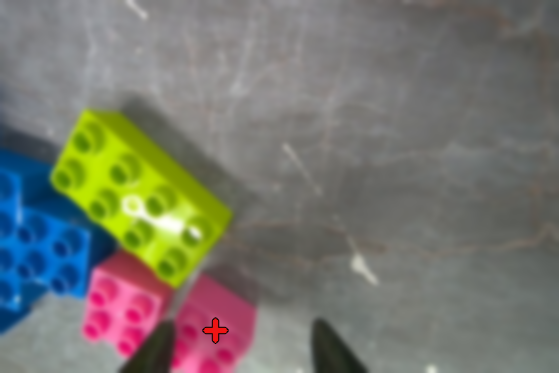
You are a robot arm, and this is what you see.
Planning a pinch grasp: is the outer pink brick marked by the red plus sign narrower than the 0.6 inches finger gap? no
